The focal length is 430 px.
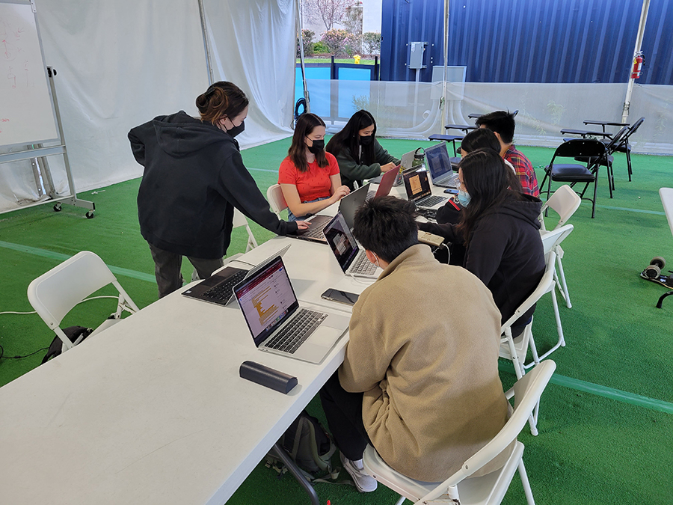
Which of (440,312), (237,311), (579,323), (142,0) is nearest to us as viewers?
(440,312)

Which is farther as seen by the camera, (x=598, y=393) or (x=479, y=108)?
(x=479, y=108)

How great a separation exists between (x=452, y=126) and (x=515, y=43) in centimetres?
322

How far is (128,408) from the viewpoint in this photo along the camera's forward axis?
1153 millimetres

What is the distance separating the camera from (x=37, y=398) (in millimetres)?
1188

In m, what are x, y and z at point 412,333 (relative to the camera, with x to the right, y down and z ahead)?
(0.20, 0.21, 1.11)

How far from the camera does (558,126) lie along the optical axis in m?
8.02

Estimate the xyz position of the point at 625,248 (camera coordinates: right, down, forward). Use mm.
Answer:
(2573, -33, 3816)

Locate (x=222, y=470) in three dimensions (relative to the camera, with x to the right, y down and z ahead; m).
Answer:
(-0.26, 0.49, 0.96)

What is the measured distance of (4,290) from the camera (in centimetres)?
306

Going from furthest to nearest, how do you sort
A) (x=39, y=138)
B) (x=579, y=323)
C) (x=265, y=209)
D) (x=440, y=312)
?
(x=39, y=138) → (x=579, y=323) → (x=265, y=209) → (x=440, y=312)

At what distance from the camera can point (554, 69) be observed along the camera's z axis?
8.39 m

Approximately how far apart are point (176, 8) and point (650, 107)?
7894 mm

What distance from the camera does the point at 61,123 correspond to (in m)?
4.74

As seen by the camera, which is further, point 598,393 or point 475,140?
point 475,140

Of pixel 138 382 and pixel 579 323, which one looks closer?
pixel 138 382

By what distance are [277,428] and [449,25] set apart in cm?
962

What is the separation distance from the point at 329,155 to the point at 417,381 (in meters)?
2.16

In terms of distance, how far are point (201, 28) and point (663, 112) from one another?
25.6ft

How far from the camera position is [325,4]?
12477 millimetres

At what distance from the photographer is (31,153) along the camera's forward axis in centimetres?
419

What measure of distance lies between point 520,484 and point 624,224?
3742 millimetres

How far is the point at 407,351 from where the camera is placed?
1.13 m
